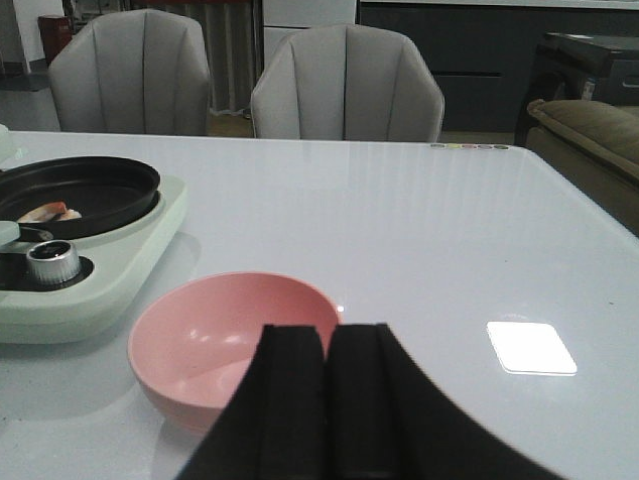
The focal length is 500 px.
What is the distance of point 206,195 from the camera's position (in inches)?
26.30

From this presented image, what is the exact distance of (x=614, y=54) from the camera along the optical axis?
1636 millimetres

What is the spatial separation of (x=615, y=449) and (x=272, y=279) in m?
0.25

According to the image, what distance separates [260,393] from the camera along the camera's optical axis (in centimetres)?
8.6

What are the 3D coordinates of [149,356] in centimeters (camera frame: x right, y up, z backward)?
(-10.5, -7.2, -31.1)

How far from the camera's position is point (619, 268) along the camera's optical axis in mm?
529

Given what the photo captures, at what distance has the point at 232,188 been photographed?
69.3 cm

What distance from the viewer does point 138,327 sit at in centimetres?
31.8

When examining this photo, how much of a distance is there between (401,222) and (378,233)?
0.151 feet

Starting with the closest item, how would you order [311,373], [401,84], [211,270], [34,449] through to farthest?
[311,373] → [34,449] → [211,270] → [401,84]

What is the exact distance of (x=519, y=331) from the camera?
16.82 inches

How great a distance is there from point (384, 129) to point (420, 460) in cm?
129.3

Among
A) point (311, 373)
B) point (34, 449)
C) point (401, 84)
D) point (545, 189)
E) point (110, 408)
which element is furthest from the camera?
point (401, 84)

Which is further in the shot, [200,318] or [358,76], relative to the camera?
[358,76]

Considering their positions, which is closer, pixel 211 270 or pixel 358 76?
pixel 211 270

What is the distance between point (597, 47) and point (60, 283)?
6.284ft

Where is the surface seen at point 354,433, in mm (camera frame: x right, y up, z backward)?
(5, -30, -79)

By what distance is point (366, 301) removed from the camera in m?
0.46

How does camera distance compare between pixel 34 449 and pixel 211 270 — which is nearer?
pixel 34 449

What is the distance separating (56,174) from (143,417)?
314mm

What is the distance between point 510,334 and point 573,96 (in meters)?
1.67

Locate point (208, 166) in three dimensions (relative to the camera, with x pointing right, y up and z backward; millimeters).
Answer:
(-172, 113, -765)

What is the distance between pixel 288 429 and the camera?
7.7 centimetres
